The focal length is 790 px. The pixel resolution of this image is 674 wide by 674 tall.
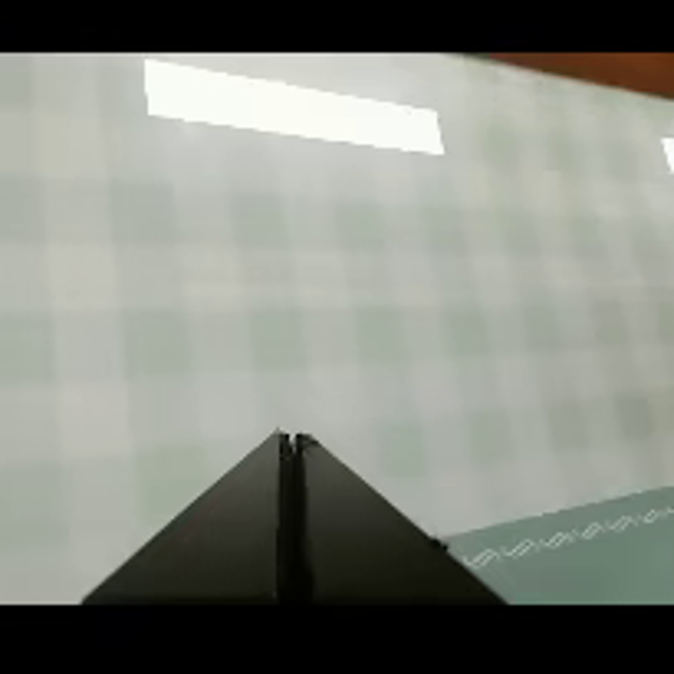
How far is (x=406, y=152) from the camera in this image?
1.920ft

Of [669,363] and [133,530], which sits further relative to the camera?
[669,363]

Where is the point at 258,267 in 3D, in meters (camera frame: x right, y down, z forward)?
(-0.049, -0.043, 0.489)

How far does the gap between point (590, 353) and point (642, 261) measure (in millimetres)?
128

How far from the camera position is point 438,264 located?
57.0 cm

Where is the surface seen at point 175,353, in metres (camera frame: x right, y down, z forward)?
(-0.091, 0.009, 0.444)

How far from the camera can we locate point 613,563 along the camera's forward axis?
1.873 ft

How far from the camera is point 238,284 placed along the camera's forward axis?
1.567 feet

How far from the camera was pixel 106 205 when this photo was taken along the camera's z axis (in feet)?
1.465

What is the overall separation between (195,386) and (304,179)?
16.8 centimetres

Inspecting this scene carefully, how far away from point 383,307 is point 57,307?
21.4 cm

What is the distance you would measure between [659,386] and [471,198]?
22.1 centimetres

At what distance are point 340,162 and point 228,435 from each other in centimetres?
21.4

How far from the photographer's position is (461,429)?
53.4cm

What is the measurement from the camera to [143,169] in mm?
465

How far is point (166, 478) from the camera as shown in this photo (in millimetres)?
420

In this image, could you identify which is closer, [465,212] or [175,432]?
[175,432]

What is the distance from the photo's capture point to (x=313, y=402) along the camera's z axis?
0.480m

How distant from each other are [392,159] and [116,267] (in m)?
0.232

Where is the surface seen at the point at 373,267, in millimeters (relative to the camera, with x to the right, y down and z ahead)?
(24, -47, 537)
